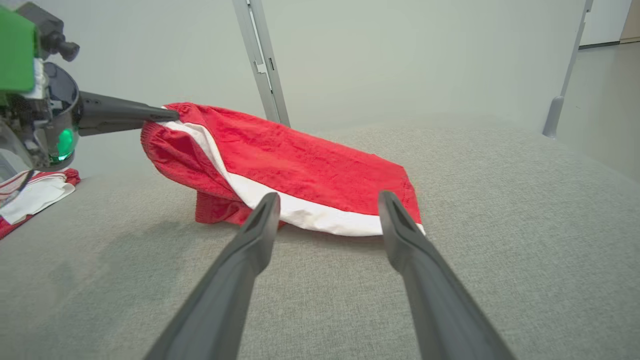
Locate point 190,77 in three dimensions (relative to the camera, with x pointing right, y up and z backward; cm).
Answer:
(-40.1, 31.8, -75.7)

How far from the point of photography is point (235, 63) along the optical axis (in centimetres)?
74.4

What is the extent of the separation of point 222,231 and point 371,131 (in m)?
0.324

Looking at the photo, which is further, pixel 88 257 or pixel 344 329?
pixel 88 257

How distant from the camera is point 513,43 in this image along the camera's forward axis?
0.744 m

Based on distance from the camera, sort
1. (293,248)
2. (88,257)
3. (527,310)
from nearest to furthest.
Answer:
(527,310)
(293,248)
(88,257)

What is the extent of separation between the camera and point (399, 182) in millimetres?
284

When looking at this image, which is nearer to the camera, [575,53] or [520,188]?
[520,188]

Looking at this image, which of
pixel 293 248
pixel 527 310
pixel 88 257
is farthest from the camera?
pixel 88 257

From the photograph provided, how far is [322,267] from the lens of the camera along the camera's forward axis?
0.772 ft

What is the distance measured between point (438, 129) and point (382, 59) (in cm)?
42.4

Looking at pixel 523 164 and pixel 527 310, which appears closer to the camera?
pixel 527 310

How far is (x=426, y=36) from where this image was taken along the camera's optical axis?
733 millimetres

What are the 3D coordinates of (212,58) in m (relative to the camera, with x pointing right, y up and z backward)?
(-0.323, 0.365, -0.734)

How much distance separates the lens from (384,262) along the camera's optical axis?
23.0 cm

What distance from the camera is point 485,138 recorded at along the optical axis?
0.392 m

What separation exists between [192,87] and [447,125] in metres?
0.734

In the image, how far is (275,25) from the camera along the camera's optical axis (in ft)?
2.313

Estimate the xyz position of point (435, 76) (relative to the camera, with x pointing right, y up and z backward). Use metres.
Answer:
(0.375, 0.335, -0.793)

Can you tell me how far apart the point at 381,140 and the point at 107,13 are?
836mm

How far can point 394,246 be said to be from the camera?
0.086 metres

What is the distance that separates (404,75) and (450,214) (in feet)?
2.157
